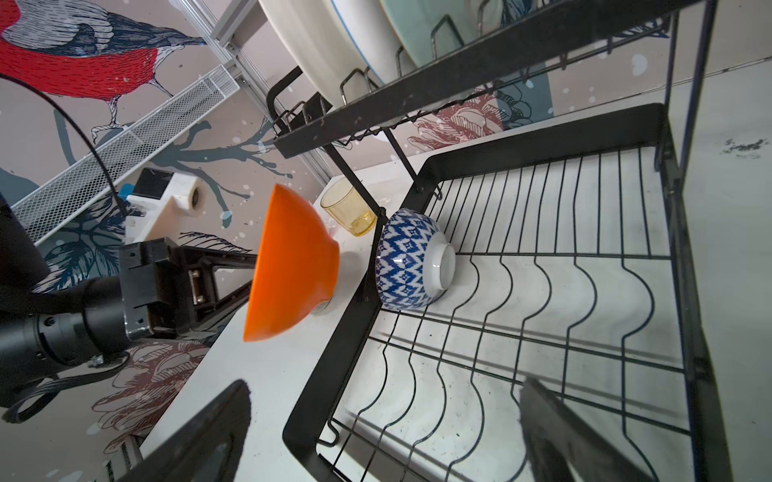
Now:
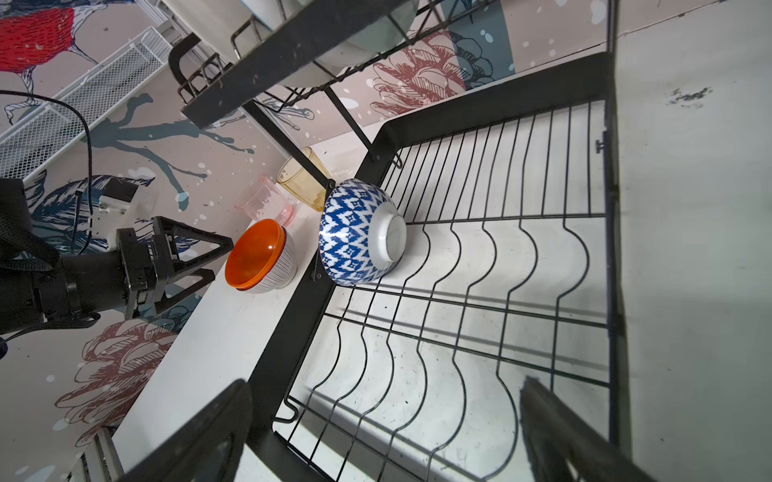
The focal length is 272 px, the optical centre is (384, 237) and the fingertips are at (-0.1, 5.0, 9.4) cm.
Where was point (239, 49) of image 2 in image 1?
[346, 95]
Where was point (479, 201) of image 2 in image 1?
[529, 236]
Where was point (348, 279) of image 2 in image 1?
[399, 304]
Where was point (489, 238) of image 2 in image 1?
[542, 273]
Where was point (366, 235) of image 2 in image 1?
[422, 262]
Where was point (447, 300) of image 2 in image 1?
[501, 332]
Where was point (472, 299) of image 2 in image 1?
[528, 333]
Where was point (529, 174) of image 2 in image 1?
[580, 213]
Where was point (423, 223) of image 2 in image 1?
[470, 254]
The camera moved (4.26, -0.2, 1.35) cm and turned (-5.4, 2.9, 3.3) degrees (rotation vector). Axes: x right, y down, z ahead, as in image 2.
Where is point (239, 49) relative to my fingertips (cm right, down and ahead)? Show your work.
In image 1: (346, 95)
Lens distortion: small
With the camera's turn undone = (346, 95) rotated by (5.4, -2.9, -3.3) degrees = (320, 62)
Shift in x = 320 - 239 = 81 px
Pixels from centre = 320 - 384 = -64 px
Depth = (focal length × move right - pixels from centre × move ahead) / shift = (272 × 4.26 - (-64) × 1.35) / 81 = (1158.72 - (-86.4)) / 81 = 1245.12 / 81 = 15.4 cm
Right of the camera ≈ -8.3 cm
Down from the camera ≈ -10.0 cm
From the fingertips = (right, down, depth) - fingertips = (-8.3, -10.0, 15.4) - (-0.1, 5.0, 9.4) = (-8.2, -15.0, 6.0) cm
Between the fingers? no
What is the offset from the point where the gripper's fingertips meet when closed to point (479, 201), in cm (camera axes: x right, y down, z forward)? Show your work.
In image 1: (529, 236)
Lens distortion: small
With the camera's turn undone = (529, 236) rotated by (5.4, -2.9, -3.3) degrees = (512, 203)
Shift in x = 512 - 479 = 33 px
Pixels from centre = 512 - 384 = 128 px
Depth = (focal length × move right - pixels from centre × move ahead) / shift = (272 × 4.26 - 128 × 1.35) / 33 = (1158.72 - 172.8) / 33 = 985.92 / 33 = 29.9 cm
Right of the camera ≈ 10.4 cm
Down from the camera ≈ -3.7 cm
From the fingertips = (right, down, depth) - fingertips = (10.4, -3.7, 29.9) - (-0.1, 5.0, 9.4) = (10.5, -8.7, 20.5) cm
Between the fingers? no
